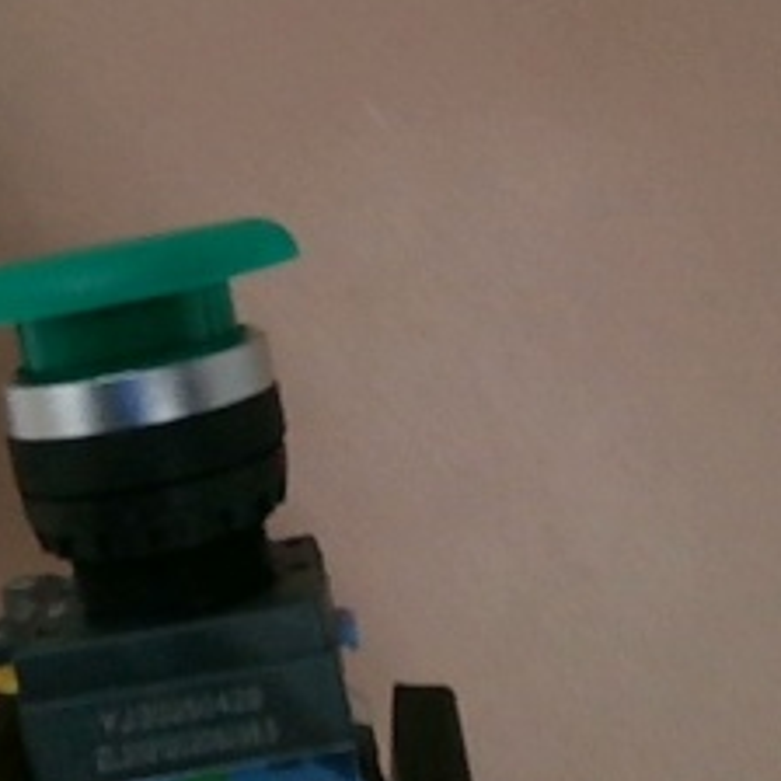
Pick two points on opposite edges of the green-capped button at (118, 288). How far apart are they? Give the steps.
Physical size: about 1.3 cm
Edges: (111, 246), (133, 366)
Size in the image = sqrt((133 - 111)^2 + (366 - 246)^2) = 122 px
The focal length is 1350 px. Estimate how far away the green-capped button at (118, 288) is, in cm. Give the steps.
Depth = focal length * physical size / size in the image = 1350 * 1.3 / 122 = 14.4 cm
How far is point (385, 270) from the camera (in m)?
0.319
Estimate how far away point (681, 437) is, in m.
0.321
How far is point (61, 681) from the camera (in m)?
0.138
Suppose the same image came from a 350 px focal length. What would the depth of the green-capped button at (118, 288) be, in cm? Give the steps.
Depth = focal length * physical size / size in the image = 350 * 1.3 / 122 = 3.7 cm
